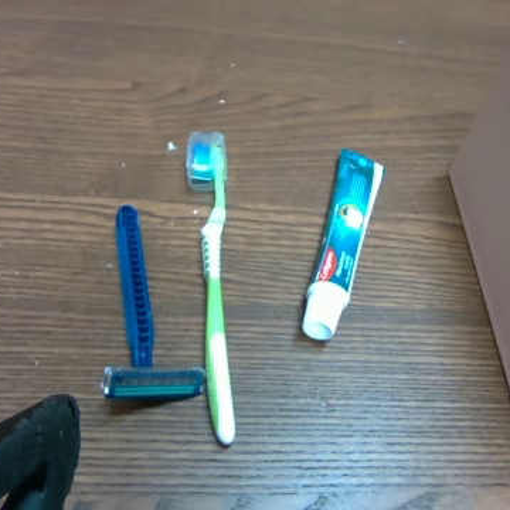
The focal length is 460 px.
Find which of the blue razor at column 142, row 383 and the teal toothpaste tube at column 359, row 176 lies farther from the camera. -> the teal toothpaste tube
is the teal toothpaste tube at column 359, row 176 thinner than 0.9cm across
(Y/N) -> N
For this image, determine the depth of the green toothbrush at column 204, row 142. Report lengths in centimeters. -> 28.8cm
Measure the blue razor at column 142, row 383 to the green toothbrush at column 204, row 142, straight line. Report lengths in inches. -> 6.3in
